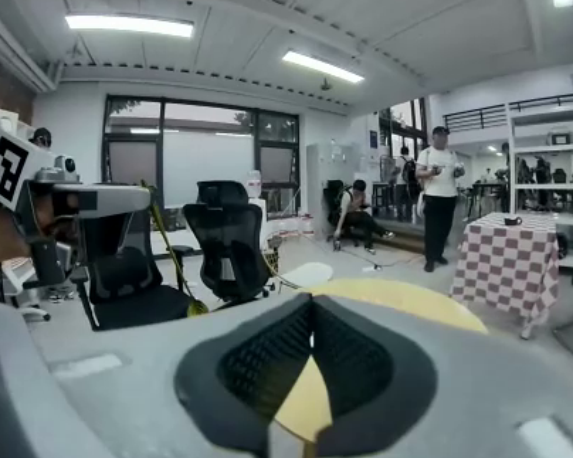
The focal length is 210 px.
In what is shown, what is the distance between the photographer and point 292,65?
2756mm

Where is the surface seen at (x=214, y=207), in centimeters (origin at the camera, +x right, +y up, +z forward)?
(-44.0, 12.2, 129.0)

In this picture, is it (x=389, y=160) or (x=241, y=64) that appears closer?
(x=241, y=64)

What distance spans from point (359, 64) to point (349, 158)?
193.0 cm

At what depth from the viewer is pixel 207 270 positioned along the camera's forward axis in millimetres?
1581

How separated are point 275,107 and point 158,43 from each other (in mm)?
2504

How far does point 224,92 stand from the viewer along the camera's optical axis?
3353 millimetres

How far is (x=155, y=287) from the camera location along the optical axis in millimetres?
1438

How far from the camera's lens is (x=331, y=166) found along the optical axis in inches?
158.33

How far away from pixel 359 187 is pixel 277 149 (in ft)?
6.714

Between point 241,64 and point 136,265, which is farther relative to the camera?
point 241,64

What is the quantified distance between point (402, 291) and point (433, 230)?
85.23 inches

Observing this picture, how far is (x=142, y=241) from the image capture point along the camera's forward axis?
1415 millimetres

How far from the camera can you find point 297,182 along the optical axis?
15.364ft

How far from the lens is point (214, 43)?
2.115 m

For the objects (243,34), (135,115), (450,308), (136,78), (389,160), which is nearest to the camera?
(450,308)

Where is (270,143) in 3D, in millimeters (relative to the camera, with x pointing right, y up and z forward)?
(-363, 1760, 4224)

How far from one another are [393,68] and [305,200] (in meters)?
3.022

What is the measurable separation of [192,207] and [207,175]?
2741 millimetres

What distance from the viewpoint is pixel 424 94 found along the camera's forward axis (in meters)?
2.954

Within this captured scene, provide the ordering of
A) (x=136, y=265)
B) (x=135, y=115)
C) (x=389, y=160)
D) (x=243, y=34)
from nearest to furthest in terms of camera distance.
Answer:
1. (x=136, y=265)
2. (x=243, y=34)
3. (x=135, y=115)
4. (x=389, y=160)

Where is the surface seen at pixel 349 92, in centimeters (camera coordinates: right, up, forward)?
(128.5, 278.7, 371.5)

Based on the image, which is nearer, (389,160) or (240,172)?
(240,172)
